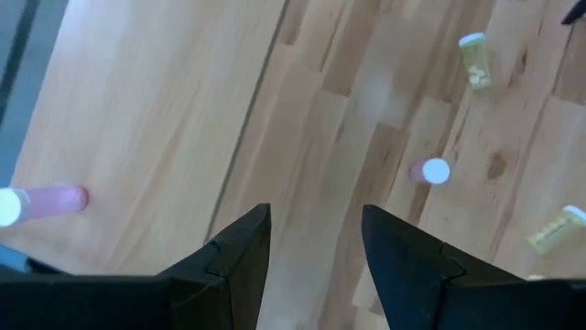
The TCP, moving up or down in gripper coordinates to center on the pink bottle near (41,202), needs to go 1.7 inches down.
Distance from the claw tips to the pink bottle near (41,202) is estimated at 8.9 inches.
